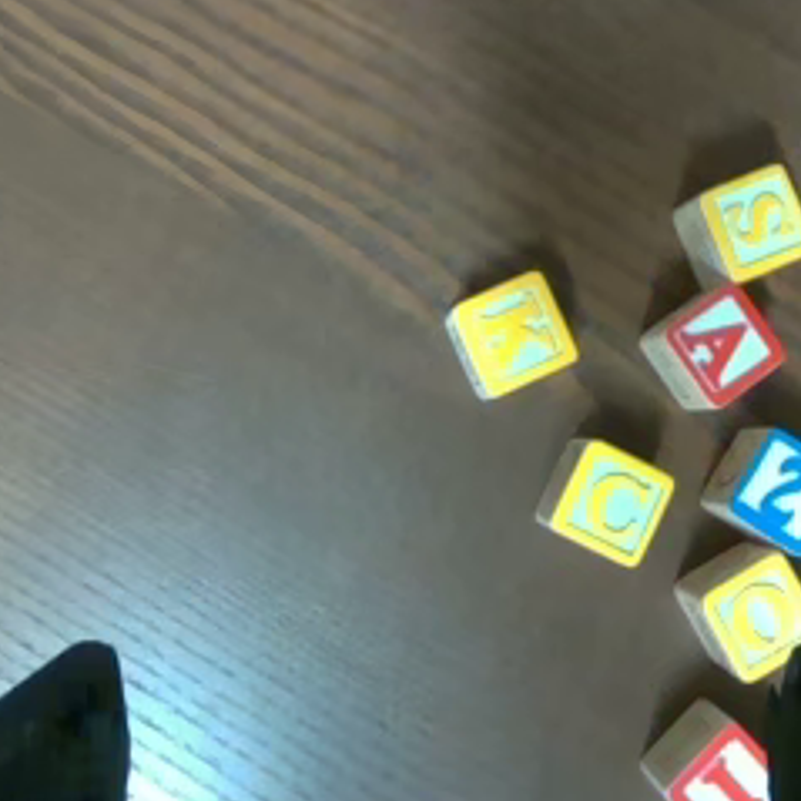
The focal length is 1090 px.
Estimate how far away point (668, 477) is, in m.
0.33
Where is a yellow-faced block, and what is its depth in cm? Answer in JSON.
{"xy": [511, 336], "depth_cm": 32.9}
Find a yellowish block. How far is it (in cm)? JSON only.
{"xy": [742, 594], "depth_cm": 32.7}
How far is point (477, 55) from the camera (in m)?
0.37
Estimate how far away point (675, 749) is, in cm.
33.9
